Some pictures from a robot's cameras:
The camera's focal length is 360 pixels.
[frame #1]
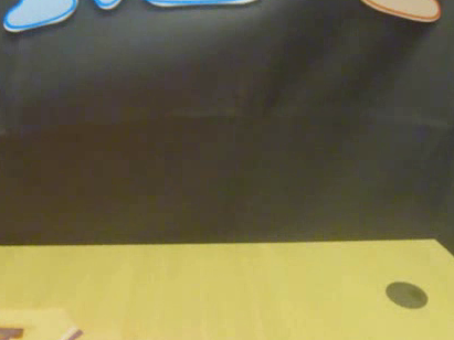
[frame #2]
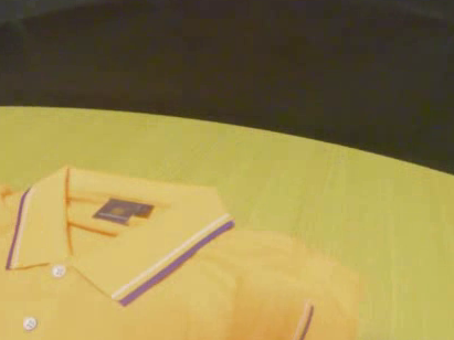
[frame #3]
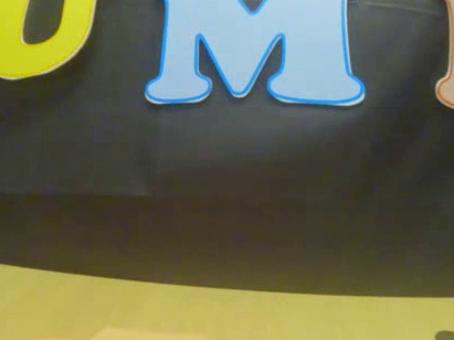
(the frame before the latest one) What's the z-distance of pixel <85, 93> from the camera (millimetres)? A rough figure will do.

470 mm

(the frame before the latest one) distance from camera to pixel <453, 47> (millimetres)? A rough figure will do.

295 mm

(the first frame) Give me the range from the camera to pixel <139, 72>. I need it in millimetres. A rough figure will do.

420 mm

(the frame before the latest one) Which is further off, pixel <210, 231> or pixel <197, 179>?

pixel <197, 179>

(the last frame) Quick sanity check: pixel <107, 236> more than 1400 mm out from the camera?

no

